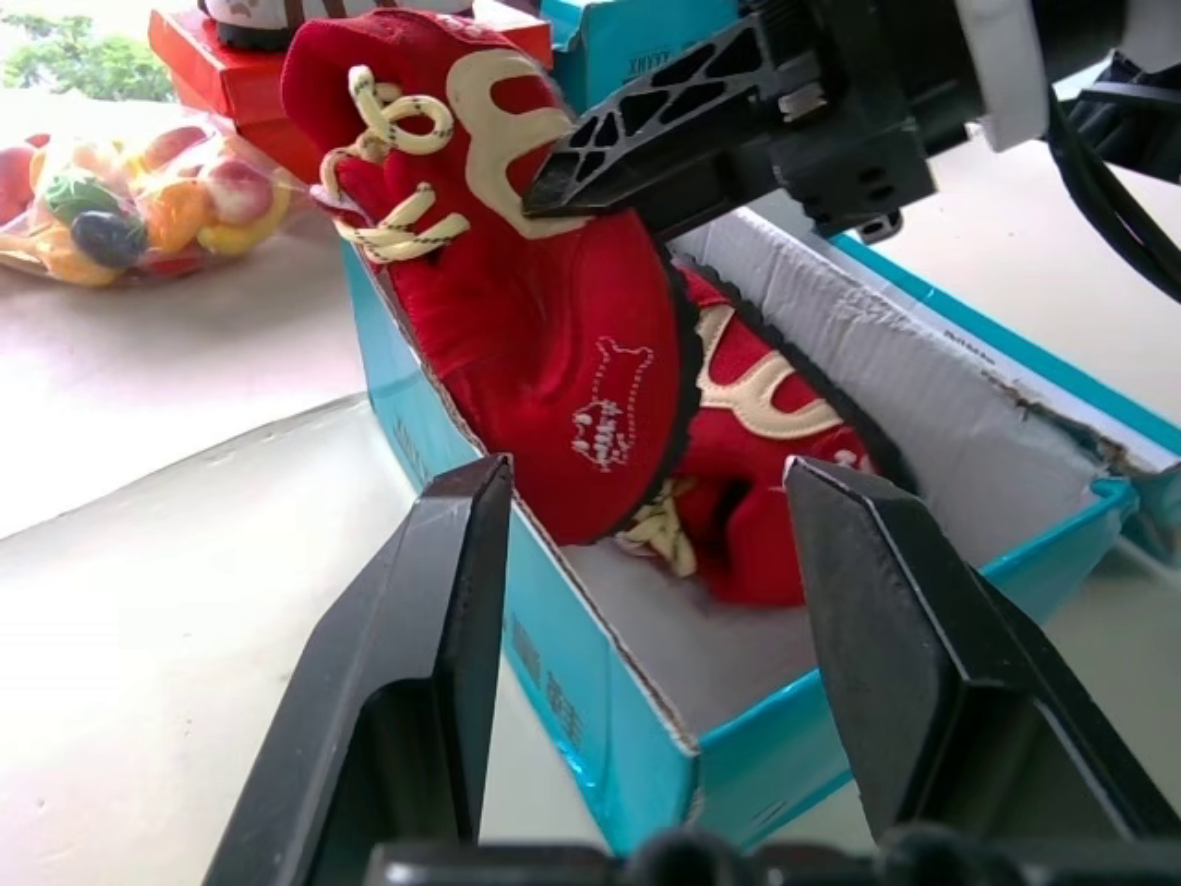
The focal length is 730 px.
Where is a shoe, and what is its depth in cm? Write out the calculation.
Position in the image: (715, 525)
Edge pixels: (633, 553), (809, 366)
Apparent size = sqrt((809 - 633)**2 + (553 - 366)**2) = 257 px
True size ~ 8.0 cm
Distance from the camera = focal length * true size / apparent size = 730 * 8.0 / 257 = 22.7 cm
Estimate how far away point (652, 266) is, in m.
0.165
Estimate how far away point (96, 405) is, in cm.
27.5
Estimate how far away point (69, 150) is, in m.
0.312
